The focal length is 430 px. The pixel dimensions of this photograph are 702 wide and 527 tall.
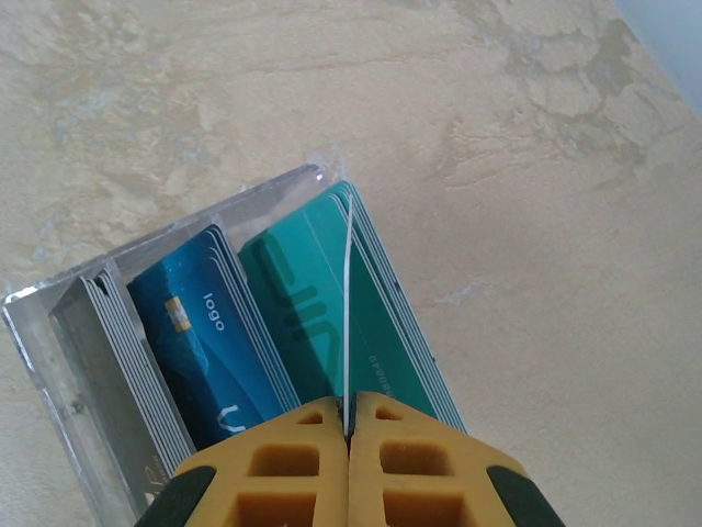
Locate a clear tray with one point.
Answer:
[40, 325]

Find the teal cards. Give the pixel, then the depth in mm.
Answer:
[307, 318], 126 mm

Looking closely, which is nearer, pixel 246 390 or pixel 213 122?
pixel 246 390

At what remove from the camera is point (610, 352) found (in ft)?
0.71

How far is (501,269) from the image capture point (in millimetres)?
209

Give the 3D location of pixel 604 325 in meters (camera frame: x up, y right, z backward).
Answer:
(-0.033, 0.130, -0.217)

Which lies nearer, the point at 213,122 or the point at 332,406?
the point at 332,406

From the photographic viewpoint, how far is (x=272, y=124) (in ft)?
0.63

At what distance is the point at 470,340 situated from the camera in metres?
0.20

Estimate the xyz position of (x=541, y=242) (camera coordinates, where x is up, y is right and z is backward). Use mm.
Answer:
(9, 96, -215)

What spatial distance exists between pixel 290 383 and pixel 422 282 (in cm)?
9.3

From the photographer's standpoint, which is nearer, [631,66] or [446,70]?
[446,70]

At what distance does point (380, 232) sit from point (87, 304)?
0.12 meters

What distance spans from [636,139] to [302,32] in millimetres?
187

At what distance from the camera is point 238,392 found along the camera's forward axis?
0.421 feet

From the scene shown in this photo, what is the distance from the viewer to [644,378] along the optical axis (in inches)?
8.62

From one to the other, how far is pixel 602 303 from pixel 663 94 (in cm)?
12.6

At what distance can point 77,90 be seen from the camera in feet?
0.58

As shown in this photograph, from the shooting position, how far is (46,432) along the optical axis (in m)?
0.16
